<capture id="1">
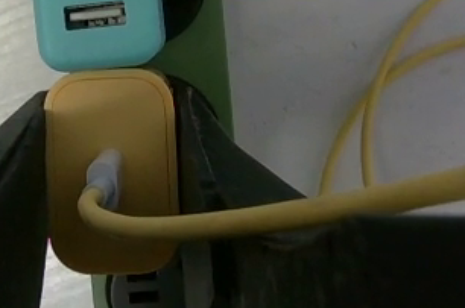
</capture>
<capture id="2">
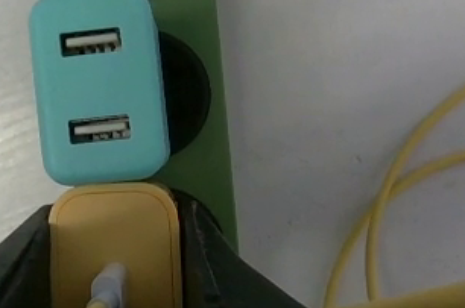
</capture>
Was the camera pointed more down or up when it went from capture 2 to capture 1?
down

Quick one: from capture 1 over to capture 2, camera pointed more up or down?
up

